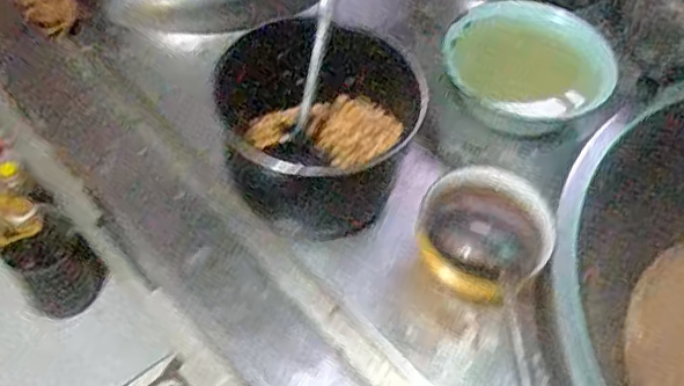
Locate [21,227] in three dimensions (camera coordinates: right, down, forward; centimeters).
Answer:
(-63.6, 6.9, 127.3)

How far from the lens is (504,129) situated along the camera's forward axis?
88.4cm

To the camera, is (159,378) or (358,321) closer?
(358,321)

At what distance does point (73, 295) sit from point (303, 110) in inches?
36.80

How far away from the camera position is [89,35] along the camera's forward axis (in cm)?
101.0

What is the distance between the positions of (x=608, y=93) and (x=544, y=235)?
0.278 metres

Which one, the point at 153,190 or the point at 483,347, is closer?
the point at 483,347

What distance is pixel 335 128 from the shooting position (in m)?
0.856

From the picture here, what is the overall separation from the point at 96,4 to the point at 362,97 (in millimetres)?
476

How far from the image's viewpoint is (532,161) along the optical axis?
88.9cm

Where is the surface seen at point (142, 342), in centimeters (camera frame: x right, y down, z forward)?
(-44.6, 33.4, 144.3)

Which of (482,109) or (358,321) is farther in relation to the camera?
(482,109)

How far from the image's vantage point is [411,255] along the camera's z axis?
30.79 inches

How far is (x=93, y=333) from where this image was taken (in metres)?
1.446

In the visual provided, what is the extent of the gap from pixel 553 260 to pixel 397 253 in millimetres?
182

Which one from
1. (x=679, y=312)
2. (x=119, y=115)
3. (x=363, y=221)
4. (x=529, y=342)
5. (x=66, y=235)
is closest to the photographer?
(x=529, y=342)

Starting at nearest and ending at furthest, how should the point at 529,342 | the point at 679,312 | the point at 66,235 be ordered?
the point at 529,342 < the point at 679,312 < the point at 66,235

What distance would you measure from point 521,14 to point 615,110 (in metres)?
0.183

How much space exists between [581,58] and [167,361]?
1.066 meters

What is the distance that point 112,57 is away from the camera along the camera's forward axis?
101.3 cm

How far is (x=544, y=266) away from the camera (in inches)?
27.84

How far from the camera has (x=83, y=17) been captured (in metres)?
1.009

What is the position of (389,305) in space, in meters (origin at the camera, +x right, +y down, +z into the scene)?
(0.056, 0.132, 0.760)
